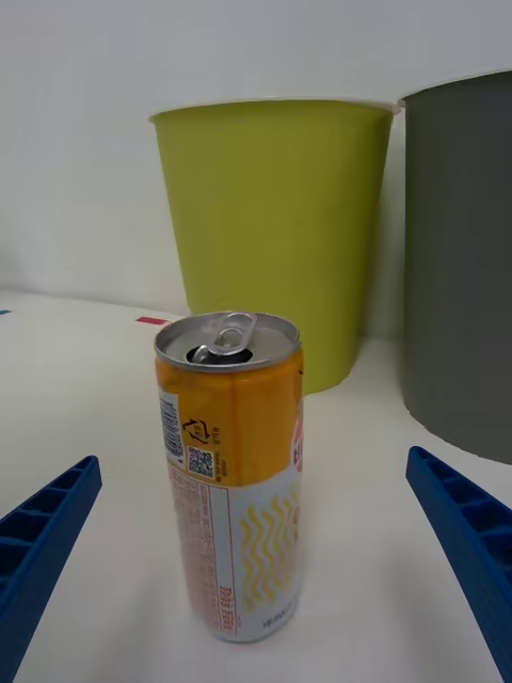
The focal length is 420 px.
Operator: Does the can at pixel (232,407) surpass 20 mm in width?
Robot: Yes.
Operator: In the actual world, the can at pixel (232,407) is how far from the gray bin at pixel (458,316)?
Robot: Just about 20 cm.
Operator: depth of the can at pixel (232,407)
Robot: About 13 cm from the camera.
